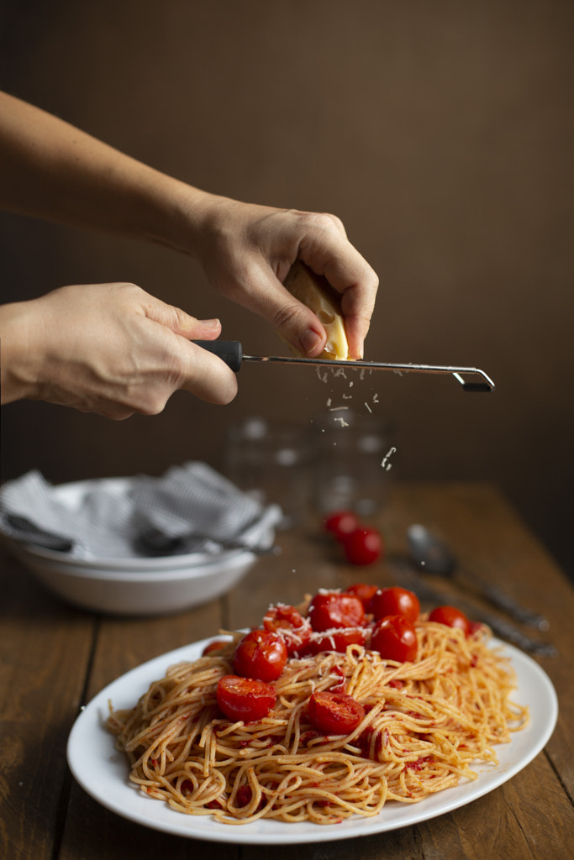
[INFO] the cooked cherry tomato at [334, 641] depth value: 0.835 m.
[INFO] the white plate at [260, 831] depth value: 0.719 m.
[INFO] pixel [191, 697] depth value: 0.815 m.
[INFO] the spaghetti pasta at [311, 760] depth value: 0.772 m.
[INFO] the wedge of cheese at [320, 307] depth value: 0.877 m.
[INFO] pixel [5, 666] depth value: 0.984 m.
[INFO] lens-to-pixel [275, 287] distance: 0.881 m.
